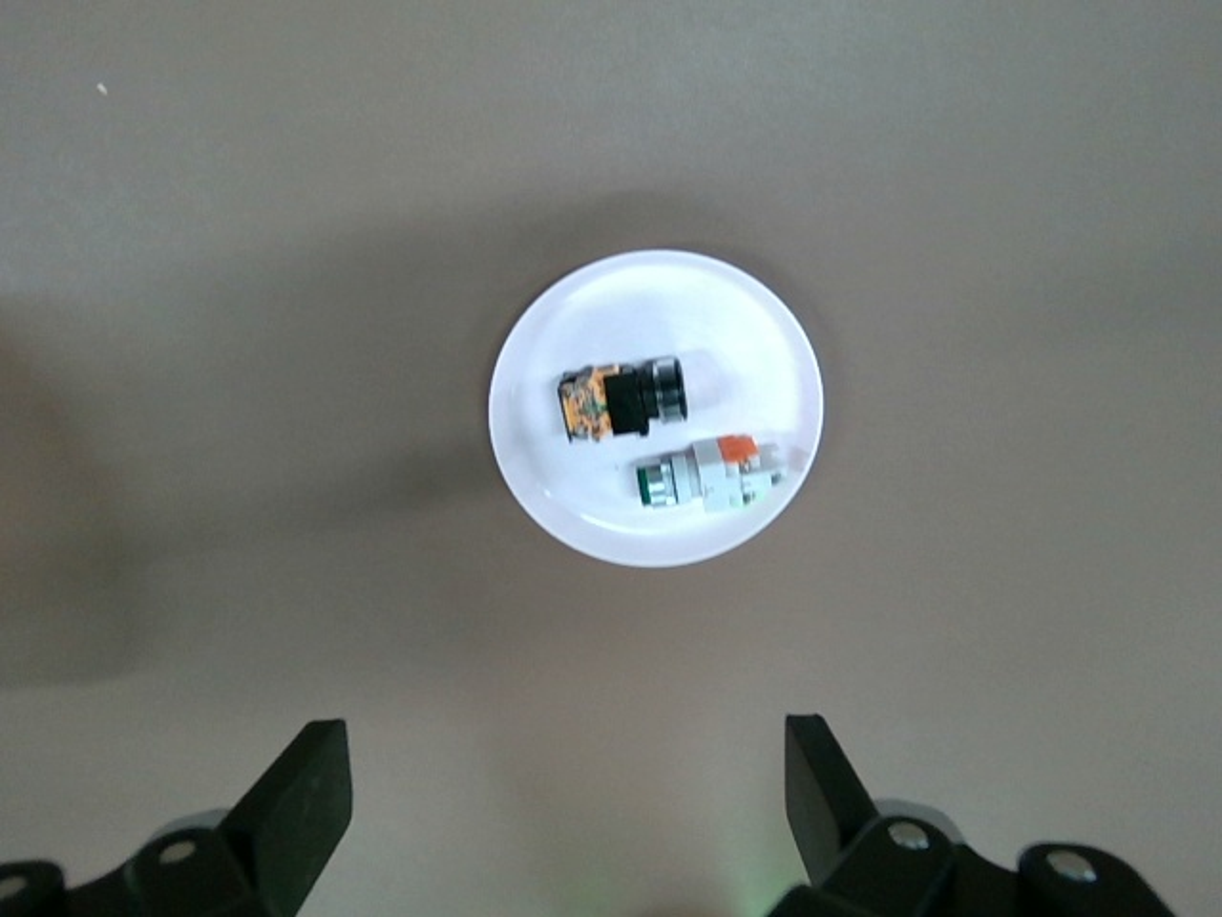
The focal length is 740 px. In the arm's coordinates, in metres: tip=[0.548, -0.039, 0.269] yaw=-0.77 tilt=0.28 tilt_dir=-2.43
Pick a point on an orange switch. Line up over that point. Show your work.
Orange switch: at (623, 398)
Going straight down, the gripper lands at: (601, 392)
Error right in the picture ≈ 0.011 m
Error up in the picture ≈ -0.003 m
Picture right, in the arm's axes = (cos(yaw), sin(yaw)) = (cos(-0.77), sin(-0.77)) = (0.718, -0.696)
Picture up, in the arm's axes = (-sin(yaw), cos(yaw)) = (0.696, 0.718)
Move = error right × picture right + error up × picture up = 0.011 × (0.718, -0.696) + (-0.003) × (0.696, 0.718) = (0.006, -0.010) m
Target = tip + move = (0.548, -0.039) + (0.006, -0.010) = (0.554, -0.049) m
Distance to move = √(0.006² + (-0.010)²) = 0.012 m
Lined up before moving (within 0.02 m)? 0.012 < 0.02, so yes
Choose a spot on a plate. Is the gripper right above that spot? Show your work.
Plate: at (745, 346)
Going straight down, the gripper lands at: (601, 392)
Error right in the picture ≈ 0.079 m
Error up in the picture ≈ 0.019 m
Picture right, in the arm's axes = (cos(yaw), sin(yaw)) = (cos(-0.77), sin(-0.77)) = (0.718, -0.696)
Picture up, in the arm's axes = (-sin(yaw), cos(yaw)) = (0.696, 0.718)
Move = error right × picture right + error up × picture up = 0.079 × (0.718, -0.696) + 0.019 × (0.696, 0.718) = (0.070, -0.041) m
Target = tip + move = (0.548, -0.039) + (0.070, -0.041) = (0.618, -0.080) m
Distance to move = √(0.070² + (-0.041)²) = 0.081 m
Lined up (within 0.02 m)? 0.081 ≥ 0.02, so no
